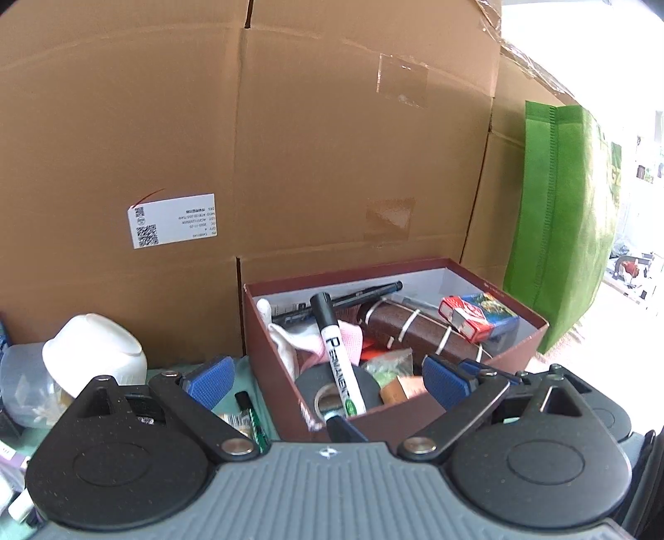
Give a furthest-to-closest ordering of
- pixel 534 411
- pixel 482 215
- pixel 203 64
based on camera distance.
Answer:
1. pixel 482 215
2. pixel 203 64
3. pixel 534 411

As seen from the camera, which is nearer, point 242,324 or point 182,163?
point 182,163

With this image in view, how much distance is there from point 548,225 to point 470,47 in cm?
26.7

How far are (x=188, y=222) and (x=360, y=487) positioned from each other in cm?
26.2

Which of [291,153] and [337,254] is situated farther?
[337,254]

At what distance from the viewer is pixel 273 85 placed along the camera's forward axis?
8.88 inches

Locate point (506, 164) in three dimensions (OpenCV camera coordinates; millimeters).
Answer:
(282, -184, 401)

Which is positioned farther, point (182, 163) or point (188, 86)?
point (182, 163)

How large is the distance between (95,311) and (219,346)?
149 mm

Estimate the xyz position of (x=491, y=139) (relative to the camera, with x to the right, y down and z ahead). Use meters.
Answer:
(0.239, -0.207, 0.368)

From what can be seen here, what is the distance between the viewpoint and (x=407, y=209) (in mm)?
362

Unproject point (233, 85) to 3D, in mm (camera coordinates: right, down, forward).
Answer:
(-79, -164, 211)

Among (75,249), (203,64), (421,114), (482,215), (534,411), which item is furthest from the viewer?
(482,215)

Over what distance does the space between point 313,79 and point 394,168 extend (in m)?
0.136

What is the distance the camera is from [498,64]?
1.011 ft

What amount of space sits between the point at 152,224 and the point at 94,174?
0.075m

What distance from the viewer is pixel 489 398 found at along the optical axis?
0.247 ft

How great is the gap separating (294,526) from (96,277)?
11.63 inches

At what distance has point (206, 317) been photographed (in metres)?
0.311

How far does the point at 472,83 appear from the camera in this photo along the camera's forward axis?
308 millimetres

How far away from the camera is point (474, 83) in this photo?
1.017 feet

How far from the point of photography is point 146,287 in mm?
265

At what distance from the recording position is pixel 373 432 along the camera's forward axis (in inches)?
7.64
